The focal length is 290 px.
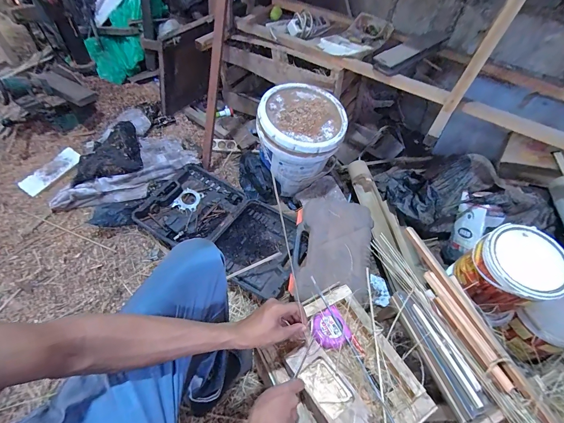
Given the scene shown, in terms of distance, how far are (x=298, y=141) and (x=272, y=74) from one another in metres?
0.410

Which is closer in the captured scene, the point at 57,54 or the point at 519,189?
the point at 519,189

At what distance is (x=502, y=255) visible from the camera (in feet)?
2.192

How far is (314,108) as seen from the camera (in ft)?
3.300

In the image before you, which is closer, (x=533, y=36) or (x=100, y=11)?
(x=533, y=36)

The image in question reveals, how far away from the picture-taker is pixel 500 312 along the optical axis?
0.770 m

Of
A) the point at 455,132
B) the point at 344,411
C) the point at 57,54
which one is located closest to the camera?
the point at 344,411

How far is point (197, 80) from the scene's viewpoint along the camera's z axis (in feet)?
4.155

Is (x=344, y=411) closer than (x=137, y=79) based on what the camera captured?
Yes

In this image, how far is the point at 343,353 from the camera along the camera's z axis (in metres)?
0.594

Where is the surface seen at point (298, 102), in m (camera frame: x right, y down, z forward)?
(0.058, -0.387, 1.015)

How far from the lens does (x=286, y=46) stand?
1.104 meters

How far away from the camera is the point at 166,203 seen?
1.045m

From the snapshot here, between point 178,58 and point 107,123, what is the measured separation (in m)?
0.426

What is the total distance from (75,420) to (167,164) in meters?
0.881

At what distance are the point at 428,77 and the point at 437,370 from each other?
1.318 meters

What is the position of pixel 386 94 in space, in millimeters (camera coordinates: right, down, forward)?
(524, -589, 1437)

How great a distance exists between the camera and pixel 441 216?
42.22 inches

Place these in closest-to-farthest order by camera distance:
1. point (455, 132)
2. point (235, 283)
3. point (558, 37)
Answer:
1. point (235, 283)
2. point (558, 37)
3. point (455, 132)

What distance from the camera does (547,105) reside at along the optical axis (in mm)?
1190

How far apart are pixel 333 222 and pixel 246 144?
59.7cm

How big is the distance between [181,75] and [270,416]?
1.269m

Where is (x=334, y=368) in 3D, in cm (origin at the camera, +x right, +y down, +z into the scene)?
(10.0, 29.8, 54.2)
